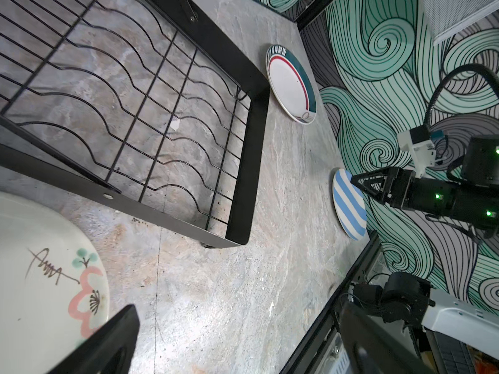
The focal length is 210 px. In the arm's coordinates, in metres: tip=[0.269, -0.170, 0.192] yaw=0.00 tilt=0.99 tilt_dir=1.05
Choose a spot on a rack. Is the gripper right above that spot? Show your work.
Rack: pixel (249, 146)
Spot straight below the gripper: (135, 290)
Gap right in the image ≈ 0.132 m
Gap up in the image ≈ 0.199 m
Image right, in the arm's axes = (cos(yaw), sin(yaw)) = (cos(0.00), sin(0.00)) = (1.000, 0.000)
Image up, in the arm's axes = (-sin(yaw), cos(yaw)) = (0.000, 1.000)
Move = gap right × image right + gap up × image up = 0.132 × (1.000, 0.000) + 0.199 × (0.000, 1.000) = (0.132, 0.199) m
Goal = tip + move = (0.269, -0.170) + (0.132, 0.199) = (0.401, 0.029) m
Length of the move = √(0.132² + 0.199²) = 0.239 m
Lined up (within 0.02 m)? 0.239 ≥ 0.02, so no
